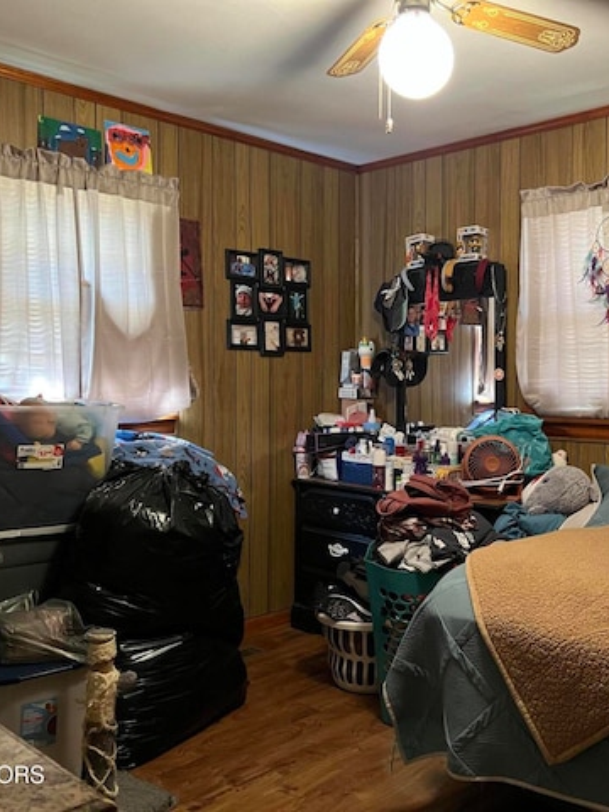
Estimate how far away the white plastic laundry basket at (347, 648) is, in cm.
299.0
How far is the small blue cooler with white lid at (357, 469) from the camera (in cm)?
358.5
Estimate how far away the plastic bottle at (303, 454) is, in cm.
378.5
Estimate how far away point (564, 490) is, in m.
2.934
